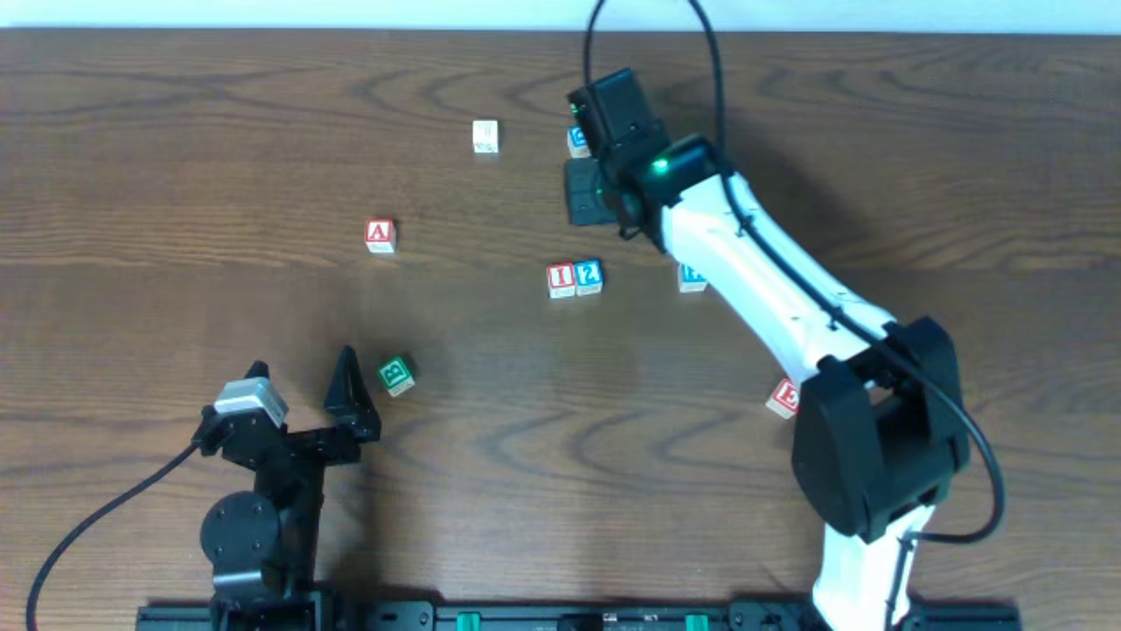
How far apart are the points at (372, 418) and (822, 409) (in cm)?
41.7
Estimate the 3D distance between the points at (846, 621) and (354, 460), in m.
0.438
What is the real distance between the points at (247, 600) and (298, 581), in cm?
4.8
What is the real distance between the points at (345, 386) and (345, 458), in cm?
6.9
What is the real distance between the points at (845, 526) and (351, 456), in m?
0.418
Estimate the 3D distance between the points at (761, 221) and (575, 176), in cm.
25.7
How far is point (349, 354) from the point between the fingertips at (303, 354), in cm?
5.2
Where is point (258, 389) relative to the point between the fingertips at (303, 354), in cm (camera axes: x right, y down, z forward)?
-4.5, 3.3, 0.5
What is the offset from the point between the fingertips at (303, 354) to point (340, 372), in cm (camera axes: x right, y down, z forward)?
4.6, 1.3, -4.2
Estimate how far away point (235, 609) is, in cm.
64.8
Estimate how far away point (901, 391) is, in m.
0.529
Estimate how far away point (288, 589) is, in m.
0.610
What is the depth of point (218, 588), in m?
0.566
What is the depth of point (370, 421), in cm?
71.2
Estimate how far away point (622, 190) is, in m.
0.608
